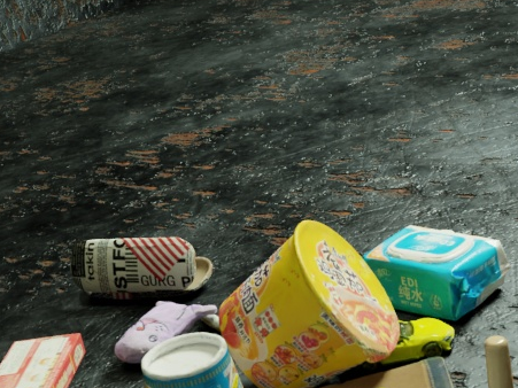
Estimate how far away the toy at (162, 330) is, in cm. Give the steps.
Endpoints: (121, 361), (211, 304)
True span ≈ 10.9 cm
Span in pixels = sqrt((211 - 121)^2 + (361 - 304)^2) = 107 px
Focal length ≈ 1050 px
Distance from the camera = focal length * true span / span in pixels = 1050 * 10.9 / 107 = 107.0 cm
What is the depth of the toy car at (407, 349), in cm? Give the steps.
Endpoints: (363, 367), (451, 351)
True span ≈ 8.3 cm
Span in pixels = sqrt((451 - 363)^2 + (367 - 351)^2) = 89 px
Distance from the camera = focal length * true span / span in pixels = 1050 * 8.3 / 89 = 97.9 cm
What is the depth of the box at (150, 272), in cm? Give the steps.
Endpoints: (71, 270), (212, 265)
True span ≈ 16.3 cm
Span in pixels = sqrt((212 - 71)^2 + (270 - 265)^2) = 141 px
Distance from the camera = focal length * true span / span in pixels = 1050 * 16.3 / 141 = 121.4 cm
